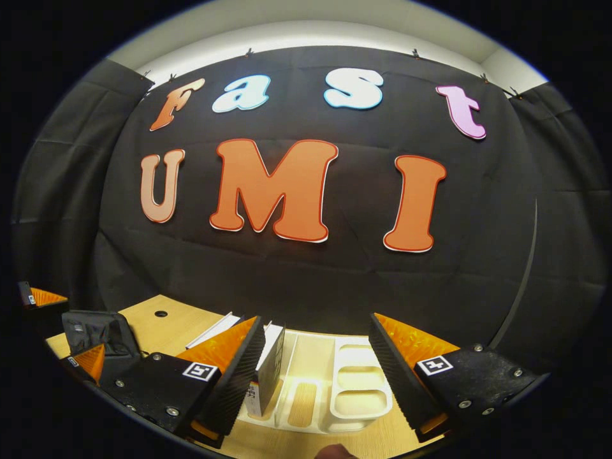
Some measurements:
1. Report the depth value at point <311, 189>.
About 50.3 centimeters
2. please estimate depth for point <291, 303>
About 59.8 centimeters
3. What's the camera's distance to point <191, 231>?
About 59.3 centimeters
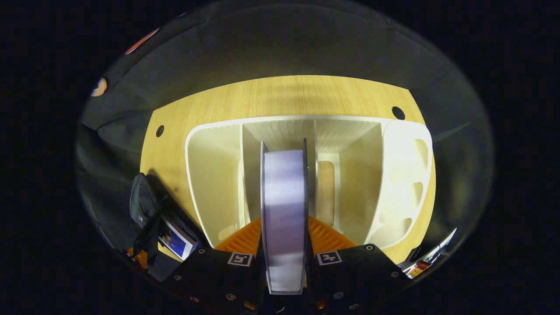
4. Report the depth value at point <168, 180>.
About 34.7 centimeters
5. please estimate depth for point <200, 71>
About 24.7 centimeters
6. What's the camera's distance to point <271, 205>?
About 12.0 centimeters
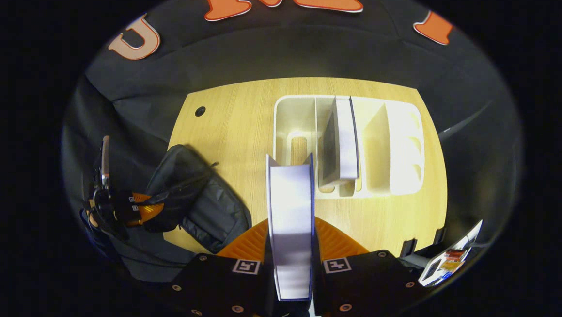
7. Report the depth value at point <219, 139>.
About 52.1 centimeters
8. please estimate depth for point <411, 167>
About 25.4 centimeters
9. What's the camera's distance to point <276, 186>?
About 12.1 centimeters
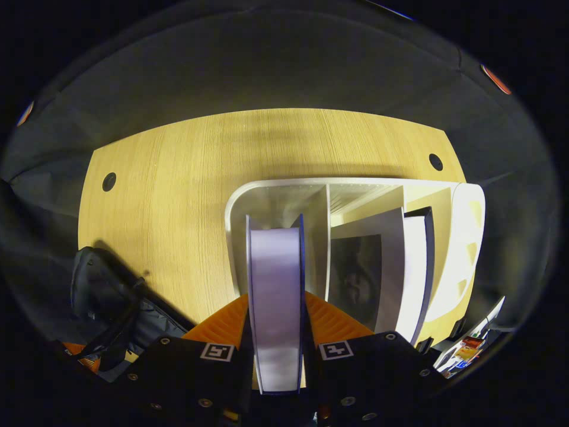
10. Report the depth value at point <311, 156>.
About 34.6 centimeters
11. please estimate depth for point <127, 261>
About 29.7 centimeters
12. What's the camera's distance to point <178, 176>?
About 33.2 centimeters
